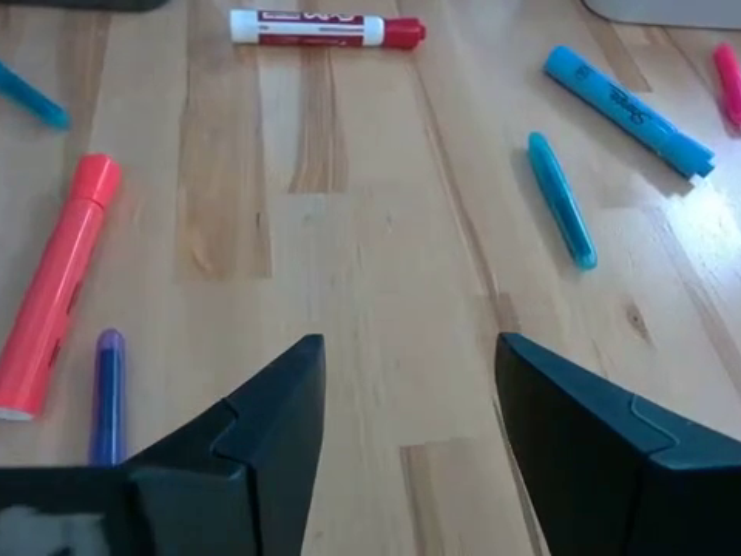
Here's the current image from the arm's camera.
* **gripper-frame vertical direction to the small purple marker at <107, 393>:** Down.
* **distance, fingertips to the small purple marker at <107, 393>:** 14 centimeters.
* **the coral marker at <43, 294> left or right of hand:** Left.
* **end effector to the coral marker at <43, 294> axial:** 9 centimeters.
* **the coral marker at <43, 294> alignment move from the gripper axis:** Left 14 centimeters, down 2 centimeters.
